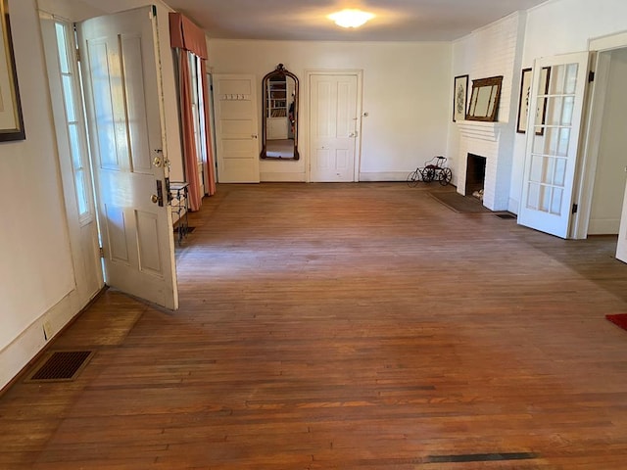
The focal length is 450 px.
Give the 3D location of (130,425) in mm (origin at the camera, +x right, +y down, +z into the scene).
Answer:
(-913, 953, 2270)

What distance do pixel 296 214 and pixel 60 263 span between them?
3913mm

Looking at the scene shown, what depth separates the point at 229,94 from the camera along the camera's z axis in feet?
29.6

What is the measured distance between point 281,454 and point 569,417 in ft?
4.87

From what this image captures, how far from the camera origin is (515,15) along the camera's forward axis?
6266mm

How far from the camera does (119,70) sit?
3.24 metres

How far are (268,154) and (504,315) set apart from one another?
6.93 metres

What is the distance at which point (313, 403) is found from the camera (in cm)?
244

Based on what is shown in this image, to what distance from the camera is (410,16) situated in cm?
653

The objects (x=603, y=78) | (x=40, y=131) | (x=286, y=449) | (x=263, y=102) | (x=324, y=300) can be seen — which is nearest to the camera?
(x=286, y=449)

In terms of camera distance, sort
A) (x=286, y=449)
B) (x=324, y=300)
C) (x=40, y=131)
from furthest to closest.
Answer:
(x=324, y=300)
(x=40, y=131)
(x=286, y=449)

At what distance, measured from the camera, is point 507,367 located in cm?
279

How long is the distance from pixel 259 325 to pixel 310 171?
21.7ft

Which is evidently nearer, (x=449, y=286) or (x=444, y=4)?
(x=449, y=286)

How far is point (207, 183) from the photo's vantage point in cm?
822

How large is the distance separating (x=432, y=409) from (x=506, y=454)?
1.37 ft

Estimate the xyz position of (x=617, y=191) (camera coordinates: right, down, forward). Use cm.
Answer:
(365, -52, 544)

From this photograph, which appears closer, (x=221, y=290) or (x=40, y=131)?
(x=40, y=131)

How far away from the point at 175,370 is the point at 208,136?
20.7 feet

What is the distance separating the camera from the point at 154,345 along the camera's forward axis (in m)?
3.05

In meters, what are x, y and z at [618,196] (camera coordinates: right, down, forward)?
(3.67, -0.47, 5.46)

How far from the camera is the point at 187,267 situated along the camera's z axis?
14.9ft

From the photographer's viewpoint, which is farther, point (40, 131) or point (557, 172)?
point (557, 172)
